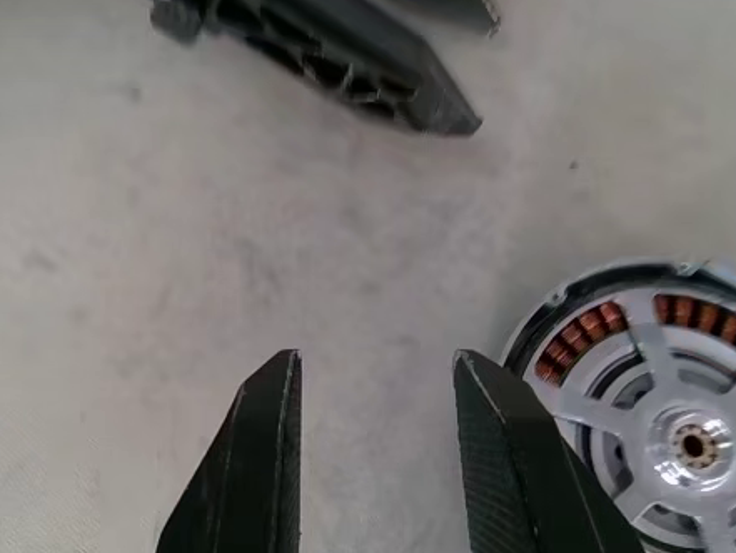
I need to know which of the motor housing at pixel (690, 451) and the spot at pixel (361, 293) is farther from the camera. Reply in plain English. Between the spot at pixel (361, 293) and the motor housing at pixel (690, 451), the one that lies farther from the camera is the spot at pixel (361, 293).
Please give distance of the motor housing at pixel (690, 451) from the spot at pixel (254, 9). Use centimetres. A rough figure will do. Reply in plain English. The spot at pixel (254, 9) lies at a distance from the motor housing at pixel (690, 451) of about 14 cm.
How far is the spot at pixel (182, 283) located from the spot at pixel (491, 306)? Use centimetres. A rough figure will do. Reply in plain English. Taking depth into account, the spot at pixel (182, 283) and the spot at pixel (491, 306) are 9 cm apart.
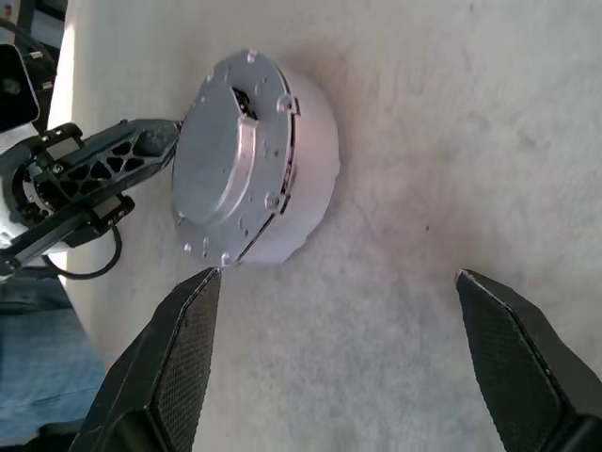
Please give distance of the spot at pixel (239, 158) from the spot at pixel (300, 433). Use centimetres. A rough figure will do. Reply in plain English. The spot at pixel (300, 433) lies at a distance from the spot at pixel (239, 158) of about 11 cm.
How far is the lid at pixel (224, 161) located from the spot at pixel (217, 282)? Use centimetres. A rough figure will do. Reply in plain English. Taking depth into account, the lid at pixel (224, 161) and the spot at pixel (217, 282) are 5 cm apart.
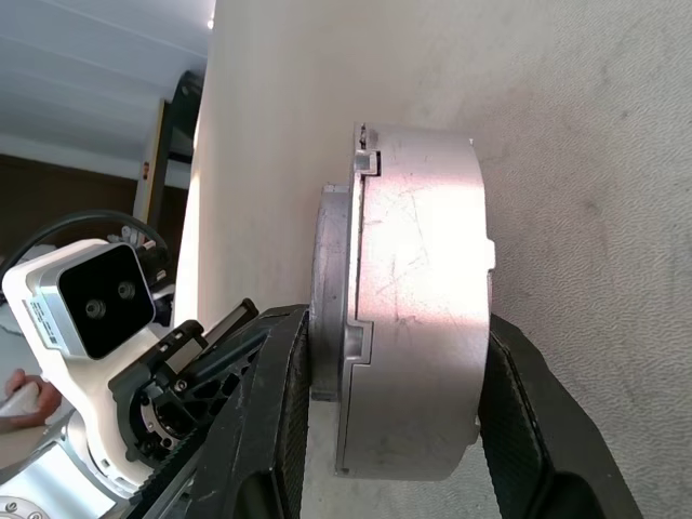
Please give distance of the motor housing at pixel (416, 324) from the spot at pixel (121, 477). Use centimetres. A rough figure will do. Reply in plain English. The spot at pixel (121, 477) lies at a distance from the motor housing at pixel (416, 324) of about 16 cm.
How far is the spot at pixel (553, 385) located from the spot at pixel (147, 292)? Use centimetres. A rough figure will do. Reply in plain English. Taking depth into account, the spot at pixel (553, 385) and the spot at pixel (147, 292) are 17 cm apart.
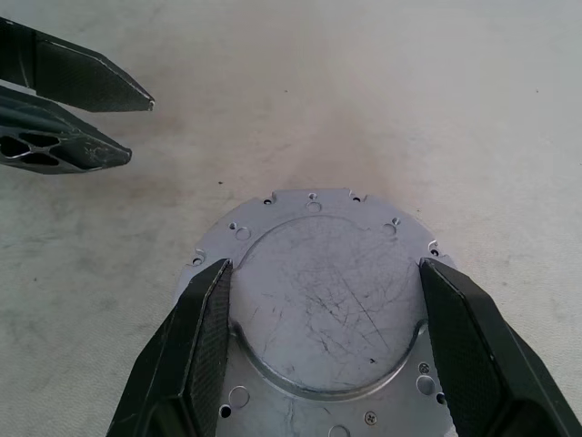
Please give distance of the spot at pixel (325, 200) from the lid at pixel (327, 301). Use centimetres. A rough figure will do. Reply in plain English. The lid at pixel (327, 301) lies at a distance from the spot at pixel (325, 200) of about 4 cm.
How far is the spot at pixel (268, 150) located from the spot at pixel (526, 198)? Use centimetres. A rough figure will do. Reply in plain English. Taking depth into account, the spot at pixel (268, 150) and the spot at pixel (526, 198) are 12 cm apart.
